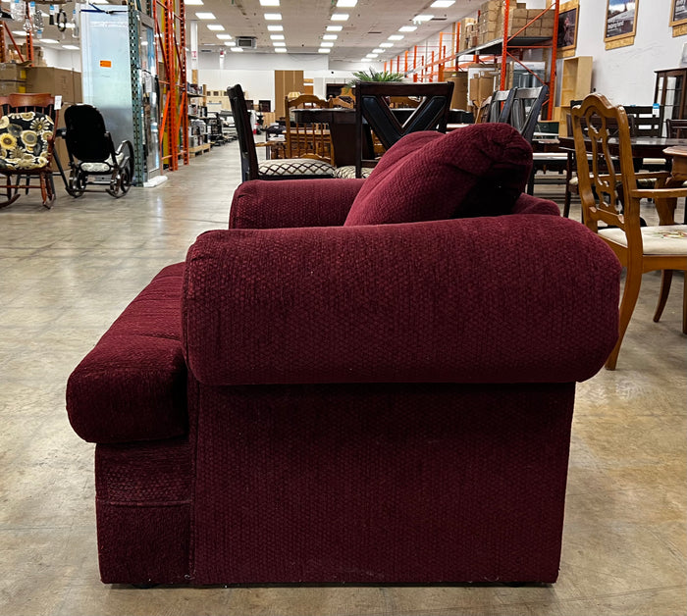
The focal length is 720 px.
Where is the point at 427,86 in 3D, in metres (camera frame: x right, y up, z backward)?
(0.47, 1.25, -4.06)

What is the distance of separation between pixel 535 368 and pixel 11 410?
1682 millimetres

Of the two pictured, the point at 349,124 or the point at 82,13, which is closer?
the point at 349,124

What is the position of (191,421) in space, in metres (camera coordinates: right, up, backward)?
(-0.26, -0.19, -1.22)

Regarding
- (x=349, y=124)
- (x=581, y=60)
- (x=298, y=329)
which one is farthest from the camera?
(x=581, y=60)

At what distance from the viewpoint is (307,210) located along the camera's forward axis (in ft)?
6.90

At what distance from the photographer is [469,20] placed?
15.0 meters

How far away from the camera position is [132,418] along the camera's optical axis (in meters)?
1.20

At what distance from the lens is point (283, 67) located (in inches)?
1176

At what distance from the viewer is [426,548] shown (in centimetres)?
130

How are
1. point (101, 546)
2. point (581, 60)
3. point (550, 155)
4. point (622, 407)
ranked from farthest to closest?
point (581, 60) > point (550, 155) > point (622, 407) > point (101, 546)

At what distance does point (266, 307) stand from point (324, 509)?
1.36ft

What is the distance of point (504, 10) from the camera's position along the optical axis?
39.8ft

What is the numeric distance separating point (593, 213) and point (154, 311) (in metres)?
1.88

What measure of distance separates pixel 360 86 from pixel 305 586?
123 inches

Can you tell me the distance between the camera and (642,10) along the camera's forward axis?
968 cm

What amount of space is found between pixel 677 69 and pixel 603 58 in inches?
122

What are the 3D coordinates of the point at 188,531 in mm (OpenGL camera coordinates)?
(-271, -392, -1267)

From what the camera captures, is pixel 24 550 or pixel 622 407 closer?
pixel 24 550

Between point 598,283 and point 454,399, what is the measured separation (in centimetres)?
30

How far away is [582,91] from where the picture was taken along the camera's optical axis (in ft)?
37.9

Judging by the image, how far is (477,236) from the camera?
1.12 metres

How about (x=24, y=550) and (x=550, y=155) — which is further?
(x=550, y=155)
